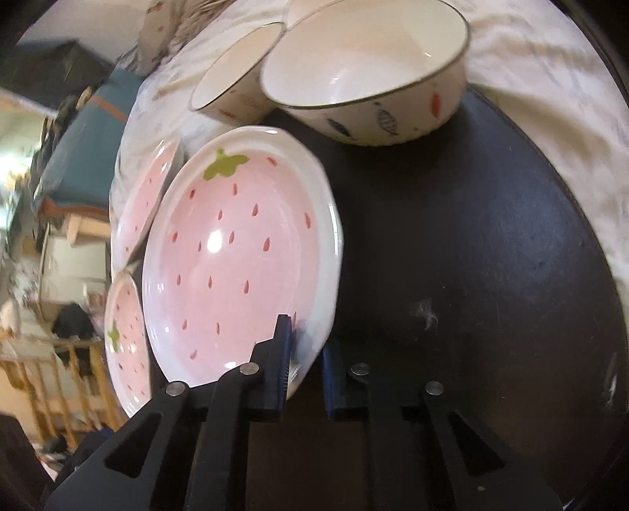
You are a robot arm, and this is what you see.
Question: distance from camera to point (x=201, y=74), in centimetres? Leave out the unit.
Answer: 27.9

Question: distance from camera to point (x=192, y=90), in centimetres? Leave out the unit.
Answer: 29.3

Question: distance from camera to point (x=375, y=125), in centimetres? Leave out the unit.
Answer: 8.6

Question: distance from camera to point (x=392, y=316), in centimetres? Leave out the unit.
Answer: 11.1

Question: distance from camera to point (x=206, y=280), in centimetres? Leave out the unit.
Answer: 18.2

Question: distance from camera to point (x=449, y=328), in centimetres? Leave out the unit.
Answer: 9.5

